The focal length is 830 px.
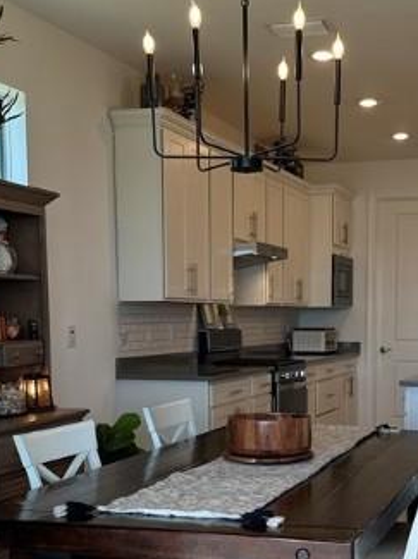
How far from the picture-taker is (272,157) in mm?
3105

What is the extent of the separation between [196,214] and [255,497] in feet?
10.2

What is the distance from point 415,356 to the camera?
7.68 m

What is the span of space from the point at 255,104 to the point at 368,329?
2.92 meters

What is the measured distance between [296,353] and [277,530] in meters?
5.52

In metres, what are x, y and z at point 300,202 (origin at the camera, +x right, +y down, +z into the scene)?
(0.78, -0.64, 7.06)

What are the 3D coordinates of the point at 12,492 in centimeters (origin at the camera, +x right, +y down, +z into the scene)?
(-79, 86, 334)

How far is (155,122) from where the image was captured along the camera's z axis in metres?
4.55

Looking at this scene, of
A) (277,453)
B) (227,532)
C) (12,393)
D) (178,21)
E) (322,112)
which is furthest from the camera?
(322,112)

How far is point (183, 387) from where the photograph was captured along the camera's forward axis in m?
4.70

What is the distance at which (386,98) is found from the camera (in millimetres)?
5586

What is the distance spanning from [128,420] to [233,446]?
1.46 meters

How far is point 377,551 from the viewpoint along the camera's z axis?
103 inches

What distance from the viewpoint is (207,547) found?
73.2 inches

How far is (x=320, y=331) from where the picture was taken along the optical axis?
745 centimetres

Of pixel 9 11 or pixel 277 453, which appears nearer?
pixel 277 453

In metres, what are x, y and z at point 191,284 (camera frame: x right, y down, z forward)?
(-0.10, 0.04, 5.02)

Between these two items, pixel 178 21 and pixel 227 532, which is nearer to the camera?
pixel 227 532

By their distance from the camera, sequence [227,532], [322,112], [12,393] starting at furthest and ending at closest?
[322,112]
[12,393]
[227,532]

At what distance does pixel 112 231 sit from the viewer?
4.76m

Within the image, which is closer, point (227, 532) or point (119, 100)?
point (227, 532)

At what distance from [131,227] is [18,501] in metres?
2.65

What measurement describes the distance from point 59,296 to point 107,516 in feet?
7.64
